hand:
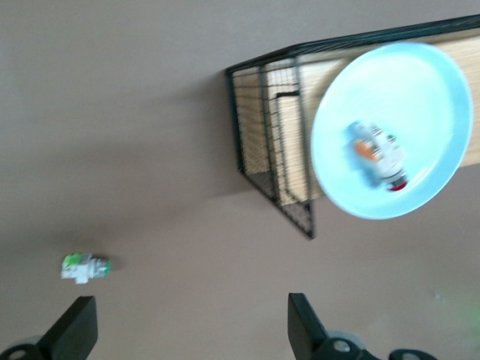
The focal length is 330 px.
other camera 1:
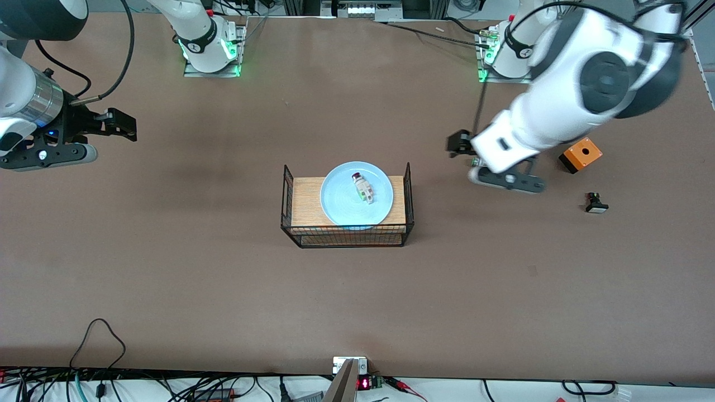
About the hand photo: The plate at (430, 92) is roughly 18.8 centimeters across.
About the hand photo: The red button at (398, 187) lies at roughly 33.9 centimeters from the camera.
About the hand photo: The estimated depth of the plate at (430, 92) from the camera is 34.5 centimeters.
